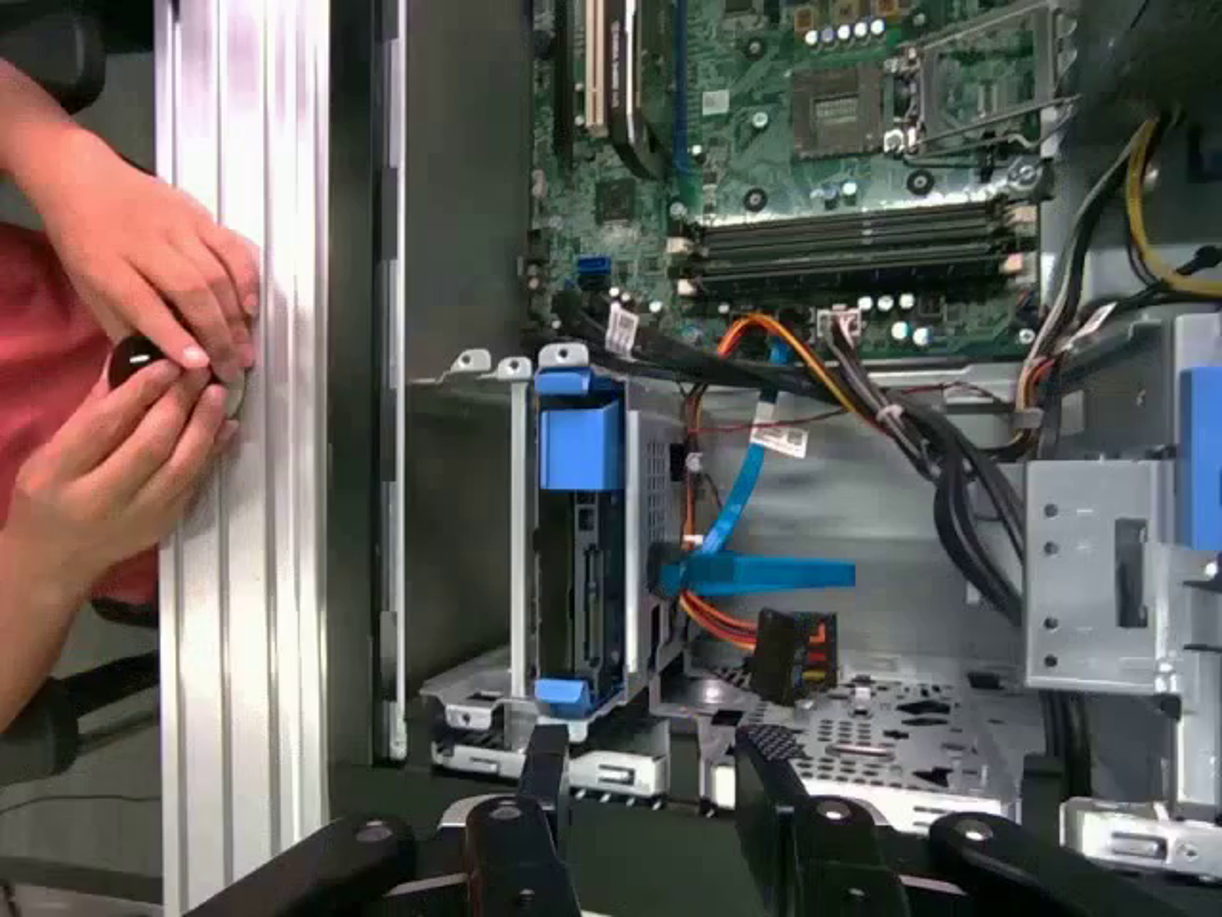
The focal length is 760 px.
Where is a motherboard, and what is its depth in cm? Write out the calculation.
Location: (804, 163)
Edges: (531, 180), (1049, 180)
Size in pixels = 1049 − 531 = 518 px
Actual size ≈ 24.5 cm
Distance from the camera = focal length × actual size ÷ size in pixels = 760 × 24.5 ÷ 518 = 35.9 cm
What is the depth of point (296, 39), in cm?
48.6
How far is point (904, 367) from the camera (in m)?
0.348
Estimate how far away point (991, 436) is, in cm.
33.8
